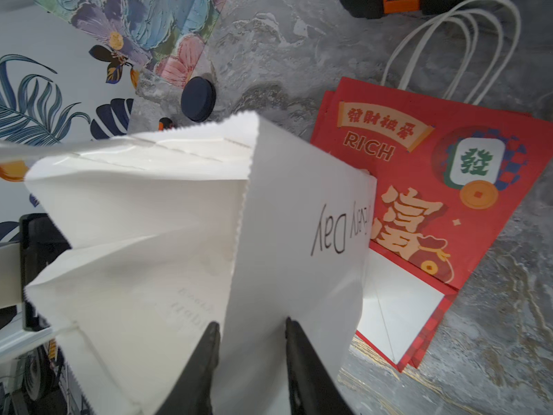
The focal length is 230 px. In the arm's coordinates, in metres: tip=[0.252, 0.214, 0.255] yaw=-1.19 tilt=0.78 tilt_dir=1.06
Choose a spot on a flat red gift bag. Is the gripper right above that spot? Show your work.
Flat red gift bag: at (437, 179)
Spot straight below the gripper: (357, 264)
Error right in the image ≈ 0.089 m
Error up in the image ≈ 0.094 m
Image right, in the arm's axes = (cos(yaw), sin(yaw)) = (cos(-1.19), sin(-1.19)) = (0.372, -0.928)
Image up, in the arm's axes = (-sin(yaw), cos(yaw)) = (0.928, 0.372)
Move = error right × image right + error up × image up = 0.089 × (0.372, -0.928) + 0.094 × (0.928, 0.372) = (0.120, -0.048) m
Goal = tip + move = (0.252, 0.214) + (0.120, -0.048) = (0.372, 0.166) m
Distance to move = √(0.120² + (-0.048)²) = 0.129 m
Lined up (within 0.02 m)? 0.129 ≥ 0.02, so no
